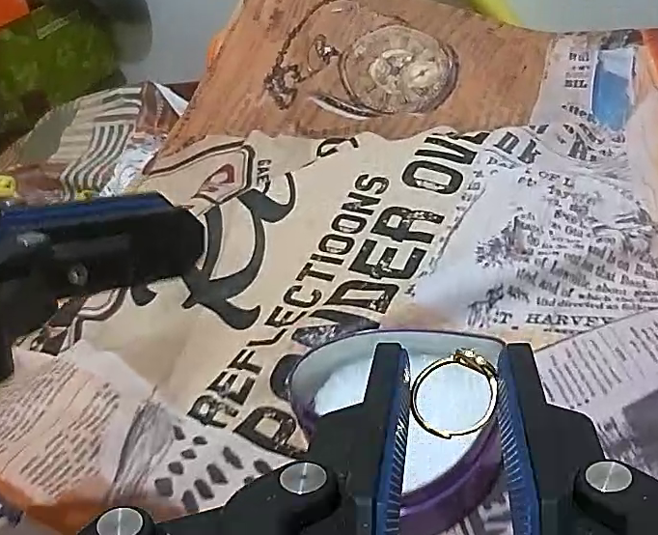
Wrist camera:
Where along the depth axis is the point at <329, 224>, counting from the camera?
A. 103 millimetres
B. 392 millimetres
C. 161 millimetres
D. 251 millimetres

B

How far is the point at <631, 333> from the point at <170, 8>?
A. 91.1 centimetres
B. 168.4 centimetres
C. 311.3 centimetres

B

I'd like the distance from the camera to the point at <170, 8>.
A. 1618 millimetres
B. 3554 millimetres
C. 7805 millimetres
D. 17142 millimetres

A

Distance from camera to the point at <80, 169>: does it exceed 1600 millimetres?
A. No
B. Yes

A

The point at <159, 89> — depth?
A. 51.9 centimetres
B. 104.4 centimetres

B

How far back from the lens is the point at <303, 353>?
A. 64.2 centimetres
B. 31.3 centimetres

B

